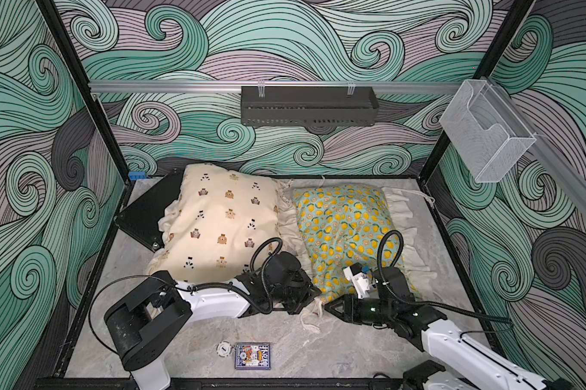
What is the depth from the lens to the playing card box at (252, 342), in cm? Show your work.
Real size ≈ 9.2 cm
Edges: (235, 342), (270, 342)
Size in the image = 270 − 235 = 35 px
Focal length ≈ 310 px
Depth = focal length × real size / size in the image = 310 × 9.2 / 35 = 81.5 cm
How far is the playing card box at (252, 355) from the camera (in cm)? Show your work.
Real size ≈ 9.5 cm
Edges: (233, 355), (270, 355)
Size in the image = 270 − 233 = 37 px
Depth = focal length × real size / size in the image = 310 × 9.5 / 37 = 79.6 cm
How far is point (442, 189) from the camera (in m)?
1.168
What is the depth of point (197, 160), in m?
1.221
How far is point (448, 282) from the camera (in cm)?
94.9
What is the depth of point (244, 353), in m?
0.801
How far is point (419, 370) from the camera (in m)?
0.695
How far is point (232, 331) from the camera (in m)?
0.859
